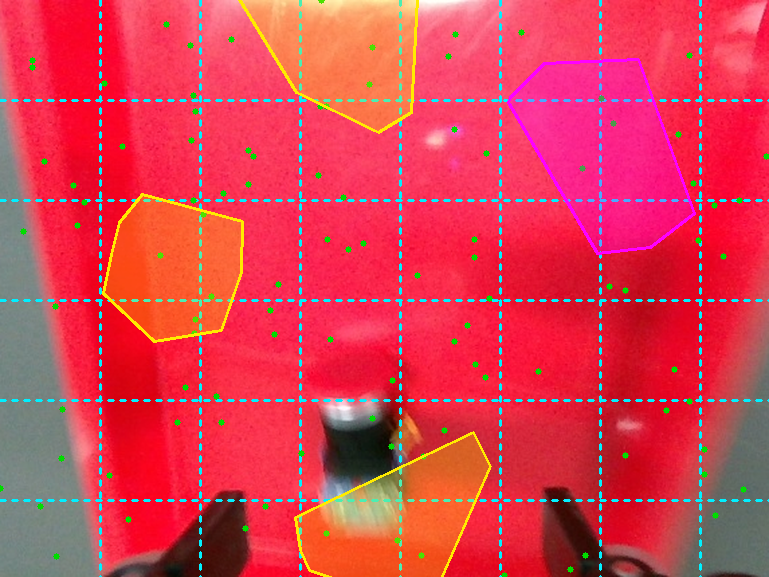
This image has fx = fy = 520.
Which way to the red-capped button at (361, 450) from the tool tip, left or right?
left

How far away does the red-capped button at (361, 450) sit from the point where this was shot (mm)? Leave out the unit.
218

